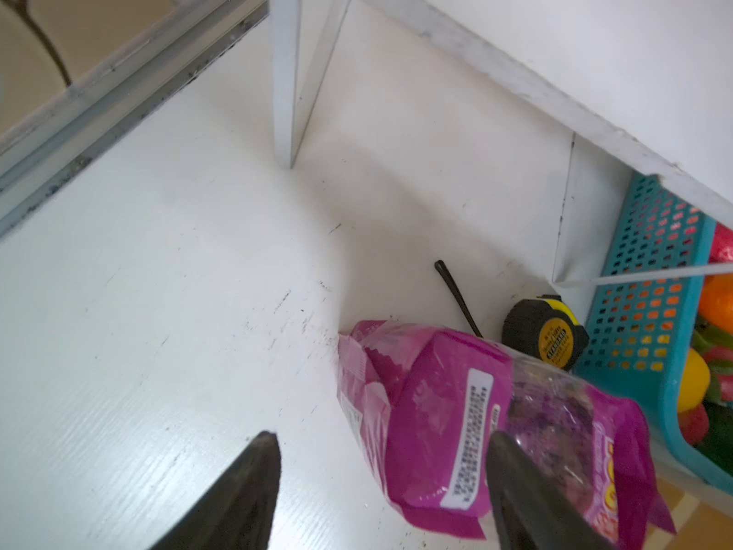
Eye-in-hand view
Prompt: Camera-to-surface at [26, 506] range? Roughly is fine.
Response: Approximately 184 millimetres.

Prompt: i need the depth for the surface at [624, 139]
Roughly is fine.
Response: Approximately 126 millimetres.

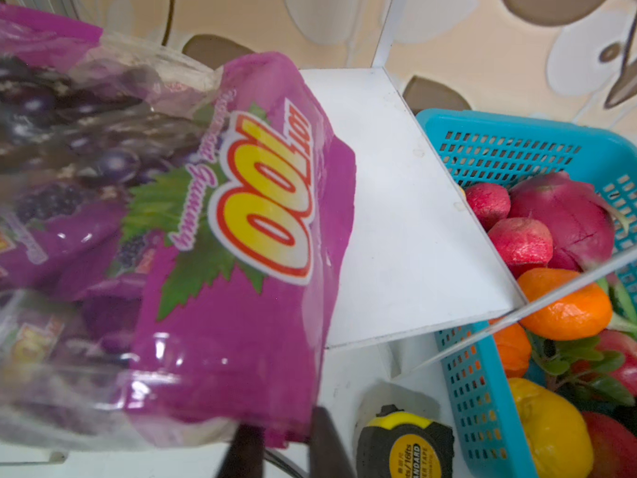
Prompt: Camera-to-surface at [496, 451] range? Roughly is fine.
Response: Approximately 224 millimetres.

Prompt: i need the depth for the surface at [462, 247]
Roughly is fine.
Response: Approximately 181 millimetres.

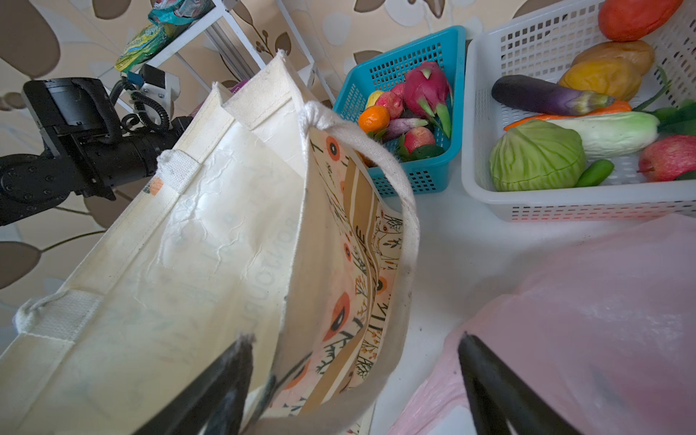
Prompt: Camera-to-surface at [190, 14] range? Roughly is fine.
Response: Approximately 364 millimetres.

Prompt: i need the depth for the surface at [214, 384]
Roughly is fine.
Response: Approximately 77 millimetres.

